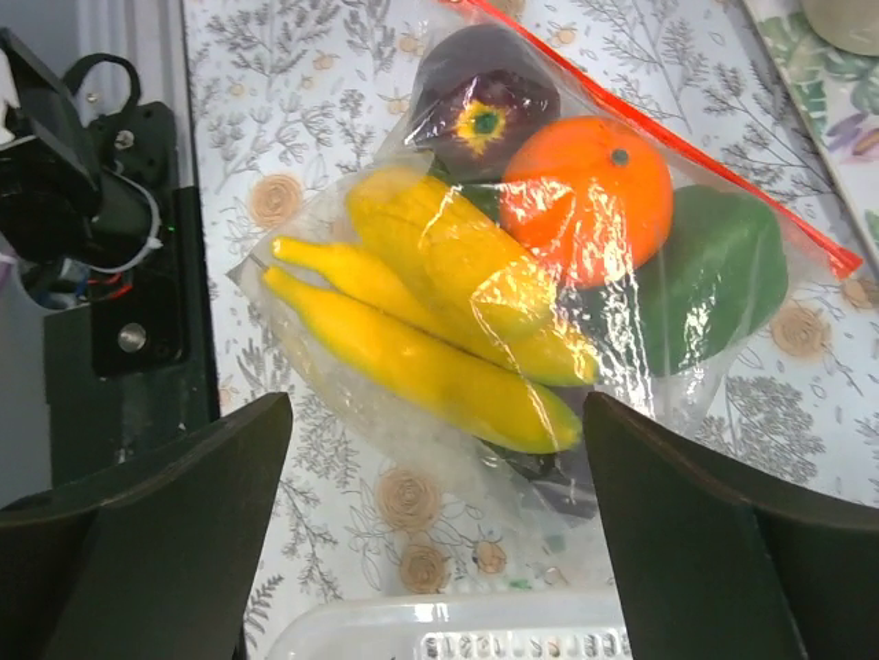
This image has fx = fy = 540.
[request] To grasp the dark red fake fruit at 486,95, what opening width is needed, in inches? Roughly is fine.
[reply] 3 in
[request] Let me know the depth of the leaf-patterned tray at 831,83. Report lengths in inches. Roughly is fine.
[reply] 12 in, roughly.
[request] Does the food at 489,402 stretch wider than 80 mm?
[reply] No
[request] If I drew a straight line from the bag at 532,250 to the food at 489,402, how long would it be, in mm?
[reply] Somewhere around 66 mm.
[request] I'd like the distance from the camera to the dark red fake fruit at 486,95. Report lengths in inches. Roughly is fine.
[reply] I'd estimate 10 in.
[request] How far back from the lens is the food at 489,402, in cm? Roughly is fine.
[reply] Maybe 23 cm.
